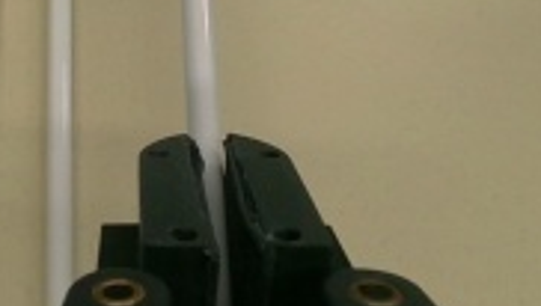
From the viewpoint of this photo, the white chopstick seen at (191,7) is 137mm away.
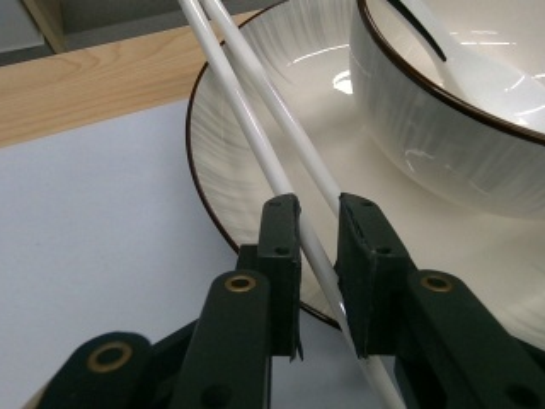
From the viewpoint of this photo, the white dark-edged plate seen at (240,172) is 143mm away.
